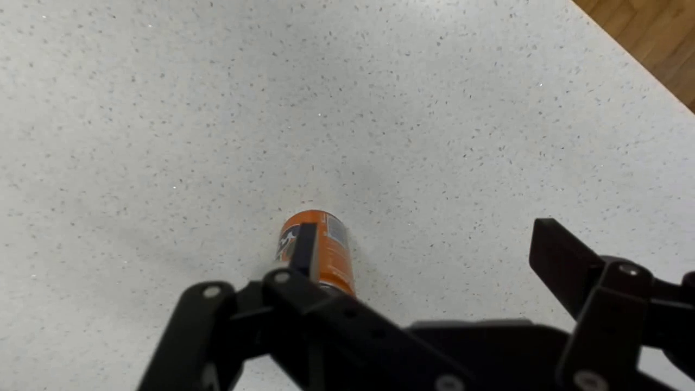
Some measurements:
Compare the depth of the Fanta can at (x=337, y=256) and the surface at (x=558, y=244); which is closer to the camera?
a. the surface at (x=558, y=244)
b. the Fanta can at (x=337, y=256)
a
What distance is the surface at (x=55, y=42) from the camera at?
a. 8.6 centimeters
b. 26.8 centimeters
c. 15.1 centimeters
b
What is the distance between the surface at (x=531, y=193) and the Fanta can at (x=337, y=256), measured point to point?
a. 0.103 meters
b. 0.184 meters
b
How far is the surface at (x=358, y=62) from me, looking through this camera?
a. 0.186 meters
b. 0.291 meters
b
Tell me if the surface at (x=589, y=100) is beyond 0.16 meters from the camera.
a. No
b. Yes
b
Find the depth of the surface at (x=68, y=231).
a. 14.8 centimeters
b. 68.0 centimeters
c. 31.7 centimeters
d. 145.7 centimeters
c
